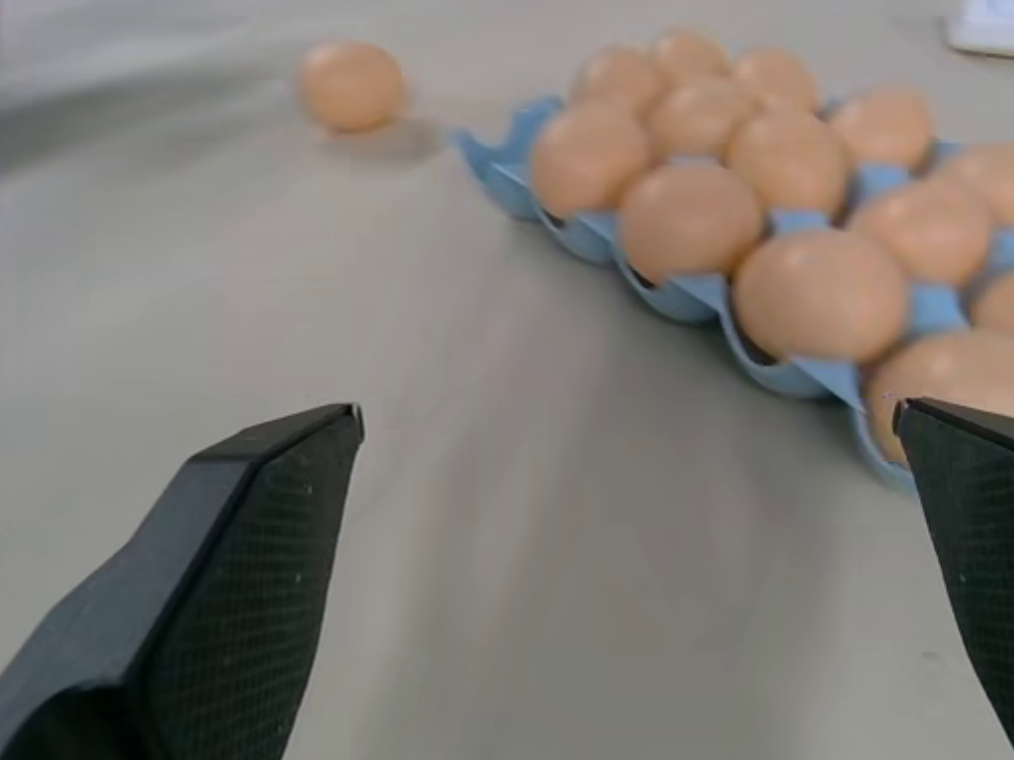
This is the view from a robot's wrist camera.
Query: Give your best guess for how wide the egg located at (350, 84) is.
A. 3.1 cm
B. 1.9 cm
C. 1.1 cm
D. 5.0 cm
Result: D.
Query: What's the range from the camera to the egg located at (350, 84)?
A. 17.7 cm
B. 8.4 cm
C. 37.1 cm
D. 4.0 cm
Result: C.
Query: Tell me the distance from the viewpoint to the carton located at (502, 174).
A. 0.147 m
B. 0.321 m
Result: B.
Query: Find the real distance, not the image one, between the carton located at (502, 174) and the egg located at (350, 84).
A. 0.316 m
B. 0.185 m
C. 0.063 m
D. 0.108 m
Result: D.
